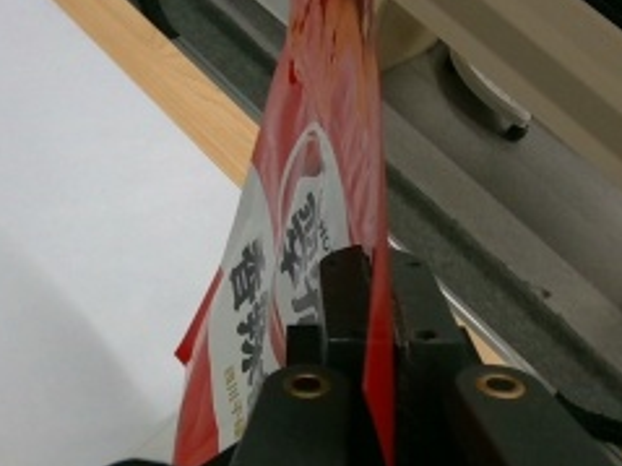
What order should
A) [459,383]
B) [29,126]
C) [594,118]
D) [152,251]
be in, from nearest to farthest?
[459,383] → [152,251] → [29,126] → [594,118]

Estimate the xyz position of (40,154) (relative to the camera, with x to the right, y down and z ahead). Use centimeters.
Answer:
(-19.6, -5.6, 41.3)

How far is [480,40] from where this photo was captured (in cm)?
133.3

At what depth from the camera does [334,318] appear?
8.6 centimetres

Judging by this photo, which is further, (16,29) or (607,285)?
(607,285)

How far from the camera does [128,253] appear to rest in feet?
1.27

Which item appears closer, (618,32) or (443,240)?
(618,32)

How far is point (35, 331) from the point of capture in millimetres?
334

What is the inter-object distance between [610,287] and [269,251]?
1.63 meters

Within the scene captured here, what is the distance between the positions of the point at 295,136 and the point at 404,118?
5.258 feet

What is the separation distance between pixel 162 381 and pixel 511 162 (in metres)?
1.60

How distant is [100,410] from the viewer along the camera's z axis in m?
0.32

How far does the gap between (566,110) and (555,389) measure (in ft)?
2.08

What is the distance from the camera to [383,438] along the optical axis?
75 millimetres

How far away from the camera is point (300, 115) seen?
140mm

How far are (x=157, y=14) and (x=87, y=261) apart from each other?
133.6cm

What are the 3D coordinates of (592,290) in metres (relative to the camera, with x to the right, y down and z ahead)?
(0.768, 0.157, 1.520)

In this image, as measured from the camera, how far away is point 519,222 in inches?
62.42

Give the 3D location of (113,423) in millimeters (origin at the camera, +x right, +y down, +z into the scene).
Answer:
(-113, 109, 318)

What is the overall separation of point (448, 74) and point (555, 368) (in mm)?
1074

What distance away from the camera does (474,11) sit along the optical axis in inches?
51.70

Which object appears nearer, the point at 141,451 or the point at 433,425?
the point at 433,425

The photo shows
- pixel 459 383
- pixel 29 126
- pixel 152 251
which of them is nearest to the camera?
pixel 459 383
